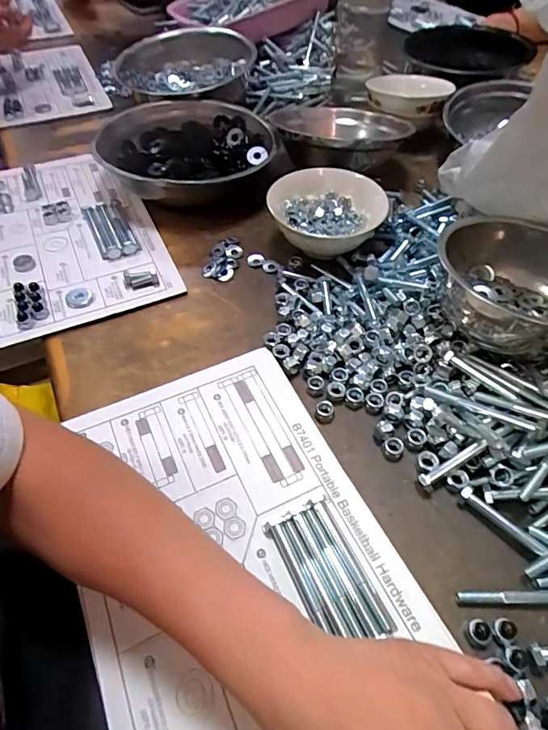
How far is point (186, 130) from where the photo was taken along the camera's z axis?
0.74 meters

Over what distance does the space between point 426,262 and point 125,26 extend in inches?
45.83

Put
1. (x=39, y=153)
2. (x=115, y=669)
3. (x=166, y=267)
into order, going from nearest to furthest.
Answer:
(x=115, y=669) < (x=166, y=267) < (x=39, y=153)

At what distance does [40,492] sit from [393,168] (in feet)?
2.60

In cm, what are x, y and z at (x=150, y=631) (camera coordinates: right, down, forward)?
(-8.7, 18.9, 32.2)

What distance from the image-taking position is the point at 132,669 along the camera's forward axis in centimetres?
30.8

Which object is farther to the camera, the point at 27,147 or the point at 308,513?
the point at 27,147

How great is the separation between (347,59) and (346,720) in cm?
103.1

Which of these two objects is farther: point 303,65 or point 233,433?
point 303,65

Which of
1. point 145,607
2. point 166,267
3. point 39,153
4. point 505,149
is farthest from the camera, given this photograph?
point 39,153

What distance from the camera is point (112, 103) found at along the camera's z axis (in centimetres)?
90.6

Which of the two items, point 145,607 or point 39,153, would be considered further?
point 39,153

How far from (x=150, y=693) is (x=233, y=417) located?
220mm

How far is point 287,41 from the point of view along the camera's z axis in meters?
1.03

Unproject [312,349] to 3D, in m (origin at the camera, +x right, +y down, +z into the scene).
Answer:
(0.041, -0.017, 0.488)

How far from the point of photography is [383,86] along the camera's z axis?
2.751 ft

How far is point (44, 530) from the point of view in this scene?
259 millimetres

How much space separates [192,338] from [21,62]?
846 mm

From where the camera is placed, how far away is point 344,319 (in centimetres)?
51.8

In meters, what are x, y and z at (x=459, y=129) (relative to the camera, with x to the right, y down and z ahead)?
(0.322, -0.409, 0.792)

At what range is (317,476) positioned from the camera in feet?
1.30

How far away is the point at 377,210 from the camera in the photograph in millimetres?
571

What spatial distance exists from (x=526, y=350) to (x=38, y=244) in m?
0.60
